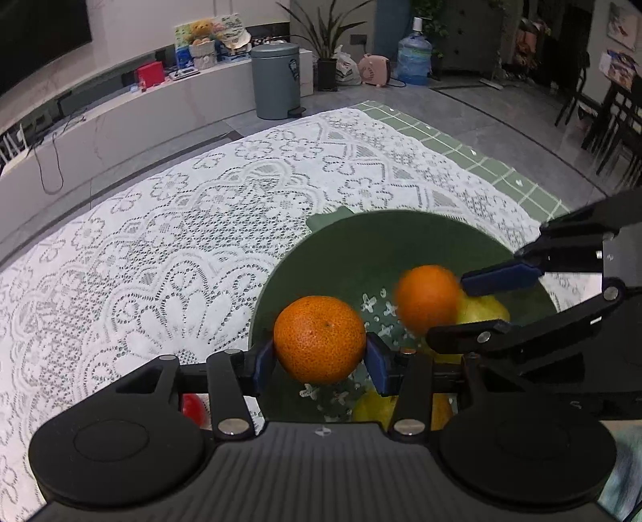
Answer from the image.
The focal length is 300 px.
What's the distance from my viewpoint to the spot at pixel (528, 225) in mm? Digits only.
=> 332
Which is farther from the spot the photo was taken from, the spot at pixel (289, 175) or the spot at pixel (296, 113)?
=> spot at pixel (296, 113)
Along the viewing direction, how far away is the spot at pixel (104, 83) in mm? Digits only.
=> 1086
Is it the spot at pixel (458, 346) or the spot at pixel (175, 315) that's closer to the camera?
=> spot at pixel (458, 346)
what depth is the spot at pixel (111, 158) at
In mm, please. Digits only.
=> 1176
